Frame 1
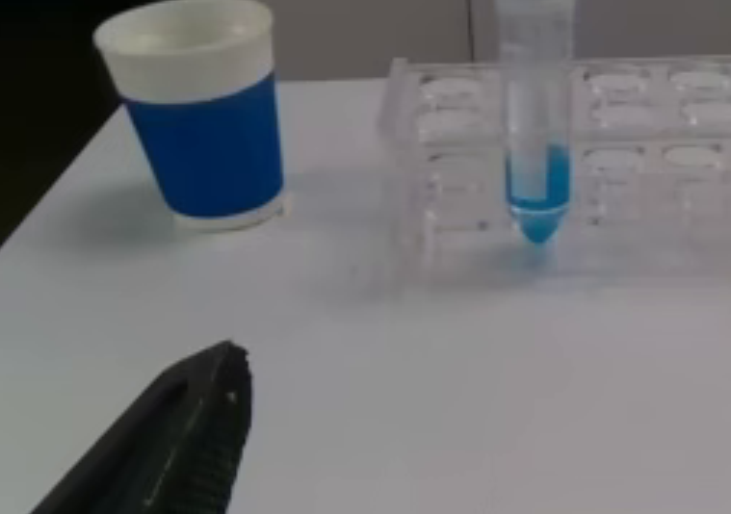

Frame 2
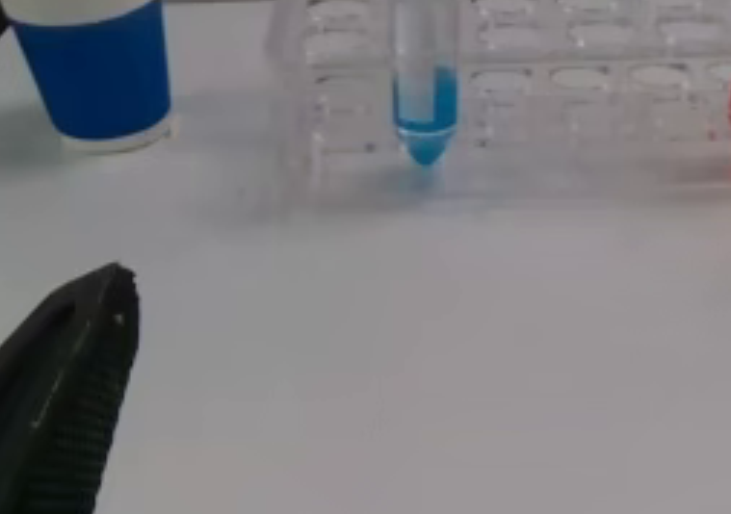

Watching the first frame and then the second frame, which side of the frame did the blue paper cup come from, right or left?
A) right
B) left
A)
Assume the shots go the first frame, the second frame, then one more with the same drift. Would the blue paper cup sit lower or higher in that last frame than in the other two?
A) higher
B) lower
A)
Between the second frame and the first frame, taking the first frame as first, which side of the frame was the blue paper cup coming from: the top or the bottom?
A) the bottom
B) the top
A)
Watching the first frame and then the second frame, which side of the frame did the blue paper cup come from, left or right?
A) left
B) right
B)
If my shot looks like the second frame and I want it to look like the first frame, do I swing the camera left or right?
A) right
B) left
B)
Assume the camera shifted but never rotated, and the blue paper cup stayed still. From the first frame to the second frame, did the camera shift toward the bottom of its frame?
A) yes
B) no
A)
